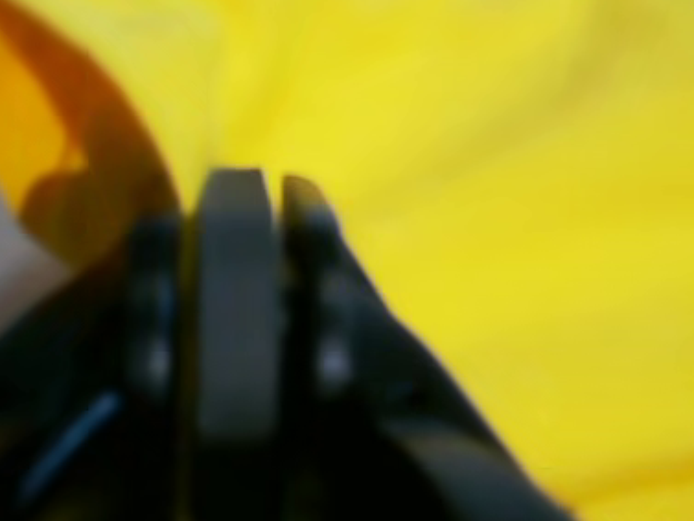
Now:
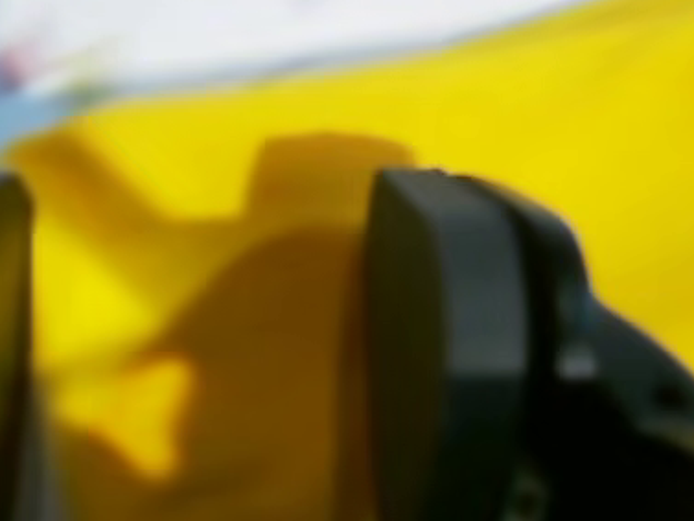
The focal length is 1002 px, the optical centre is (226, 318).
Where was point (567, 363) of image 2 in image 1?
on the gripper
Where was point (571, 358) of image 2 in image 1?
on the gripper
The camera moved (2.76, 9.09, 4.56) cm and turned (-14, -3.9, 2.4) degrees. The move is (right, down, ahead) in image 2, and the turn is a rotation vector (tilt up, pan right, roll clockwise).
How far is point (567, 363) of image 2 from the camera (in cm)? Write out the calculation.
Match in image 1: it moves with the camera, so can't triangulate
Estimated depth ≈ 8.3 cm
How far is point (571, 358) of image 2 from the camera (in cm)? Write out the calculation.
Match in image 1: it moves with the camera, so can't triangulate
Estimated depth ≈ 8.3 cm
